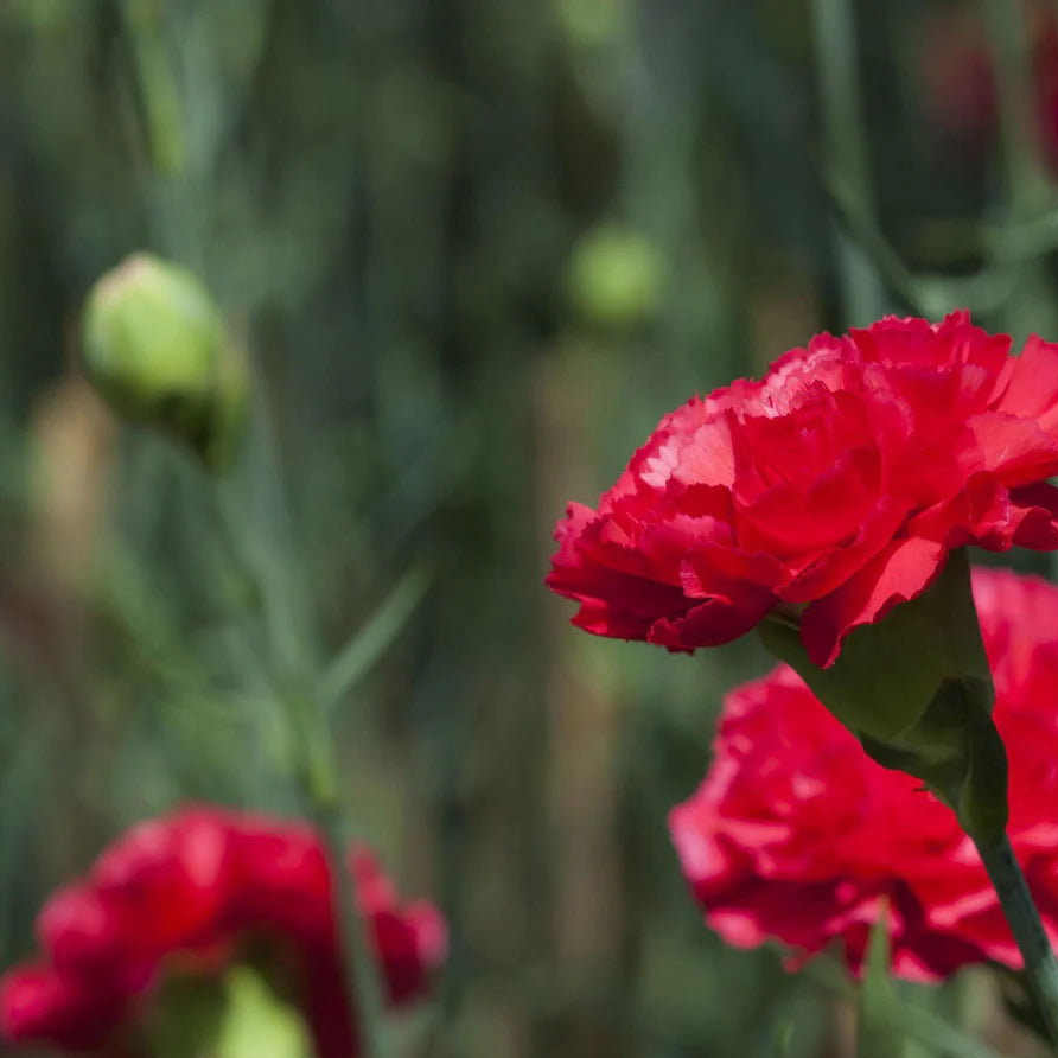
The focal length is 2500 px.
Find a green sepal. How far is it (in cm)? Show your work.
Pixel: (919, 698)
Edges: (866, 624), (1007, 823)
Span in the image = √((1007 - 866)² + (823 - 624)²) = 244 px
Physical span ≈ 2.6 cm
Depth = focal length × physical span / span in the image = 2500 × 2.6 / 244 = 26.6 cm
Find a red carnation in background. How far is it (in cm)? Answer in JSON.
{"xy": [839, 488], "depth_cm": 25.7}
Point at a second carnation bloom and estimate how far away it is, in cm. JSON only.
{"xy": [900, 841], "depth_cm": 30.5}
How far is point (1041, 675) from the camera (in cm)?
31.5
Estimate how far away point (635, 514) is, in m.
0.265
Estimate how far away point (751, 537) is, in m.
0.259
